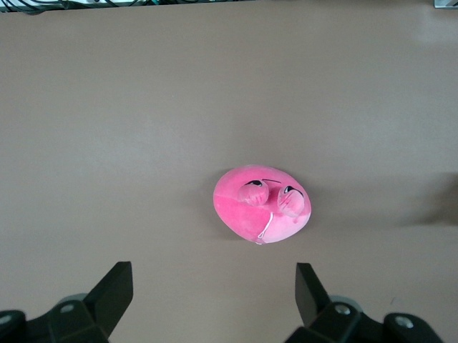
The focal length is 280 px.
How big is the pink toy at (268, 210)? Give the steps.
Real span ≈ 16.5 cm
Edges: (230, 171), (292, 234)
Span in pixels = √((292 − 230)² + (234 − 171)²) = 88 px
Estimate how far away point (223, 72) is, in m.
0.616
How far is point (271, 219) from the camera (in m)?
0.482
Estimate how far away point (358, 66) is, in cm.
60.6
